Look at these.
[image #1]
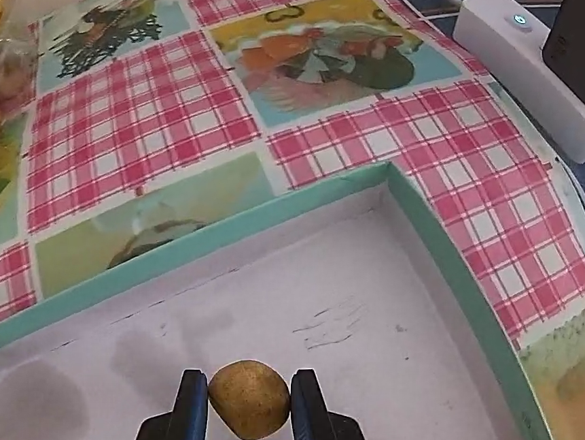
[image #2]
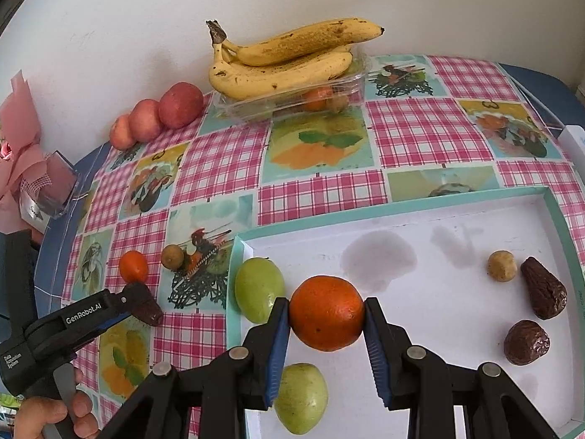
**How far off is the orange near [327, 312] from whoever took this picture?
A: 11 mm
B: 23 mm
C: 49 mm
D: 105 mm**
D

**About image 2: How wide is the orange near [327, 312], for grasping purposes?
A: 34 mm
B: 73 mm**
A

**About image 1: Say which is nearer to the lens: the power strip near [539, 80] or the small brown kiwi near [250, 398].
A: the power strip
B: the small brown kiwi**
B

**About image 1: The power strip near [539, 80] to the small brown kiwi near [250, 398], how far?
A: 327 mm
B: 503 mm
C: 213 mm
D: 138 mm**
C

